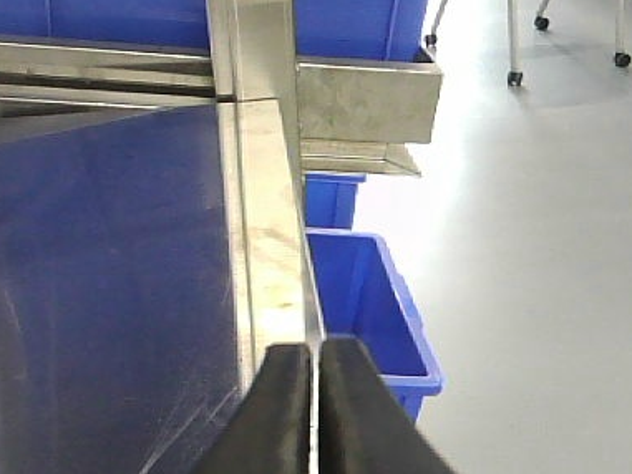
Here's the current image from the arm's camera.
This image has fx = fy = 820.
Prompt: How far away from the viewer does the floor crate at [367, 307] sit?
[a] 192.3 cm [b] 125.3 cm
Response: [b]

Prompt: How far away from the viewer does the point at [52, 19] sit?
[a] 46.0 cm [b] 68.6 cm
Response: [b]

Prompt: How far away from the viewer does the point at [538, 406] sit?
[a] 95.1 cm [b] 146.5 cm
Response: [b]

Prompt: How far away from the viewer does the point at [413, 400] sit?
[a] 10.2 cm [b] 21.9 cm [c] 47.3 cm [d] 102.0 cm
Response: [d]

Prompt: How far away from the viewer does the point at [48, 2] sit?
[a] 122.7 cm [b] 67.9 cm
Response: [b]

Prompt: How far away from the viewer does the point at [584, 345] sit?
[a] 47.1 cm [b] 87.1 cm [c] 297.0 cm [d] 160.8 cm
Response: [d]

